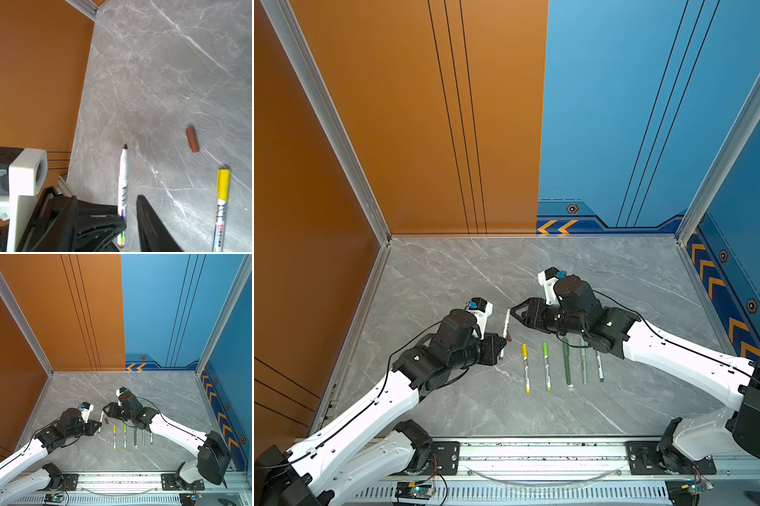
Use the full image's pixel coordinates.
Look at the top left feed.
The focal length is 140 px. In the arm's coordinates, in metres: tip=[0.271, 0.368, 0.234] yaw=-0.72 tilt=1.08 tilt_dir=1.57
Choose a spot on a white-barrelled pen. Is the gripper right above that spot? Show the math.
White-barrelled pen: at (123, 181)
Where the gripper would land: (210, 178)
Error right in the image ≈ -0.026 m
Error up in the image ≈ 0.007 m (measured in the arm's xy plane; from this camera angle, the point appears below the landing spot)
Image right, in the arm's axes = (cos(yaw), sin(yaw)) = (cos(-0.72), sin(-0.72)) = (0.752, -0.659)
Image up, in the arm's axes = (-sin(yaw), cos(yaw)) = (0.659, 0.752)
Move = error right · image right + error up · image up = -0.026 · (0.752, -0.659) + 0.007 · (0.659, 0.752) = (-0.015, 0.022) m
New position = tip + move = (0.271, 0.368) + (-0.015, 0.022) = (0.256, 0.390) m
Length of the move = √((-0.015)² + 0.022²) = 0.027 m
Lined up (within 0.02 m)? 0.027 ≥ 0.02, so no
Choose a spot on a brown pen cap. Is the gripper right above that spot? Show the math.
Brown pen cap: at (192, 138)
Where the gripper would land: (210, 178)
Error right in the image ≈ -0.013 m
Error up in the image ≈ 0.060 m
Image right, in the arm's axes = (cos(yaw), sin(yaw)) = (cos(-0.72), sin(-0.72)) = (0.752, -0.659)
Image up, in the arm's axes = (-sin(yaw), cos(yaw)) = (0.659, 0.752)
Move = error right · image right + error up · image up = -0.013 · (0.752, -0.659) + 0.060 · (0.659, 0.752) = (0.030, 0.054) m
New position = tip + move = (0.271, 0.368) + (0.030, 0.054) = (0.301, 0.422) m
Length of the move = √(0.030² + 0.054²) = 0.062 m
Lined up (within 0.02 m)? 0.062 ≥ 0.02, so no
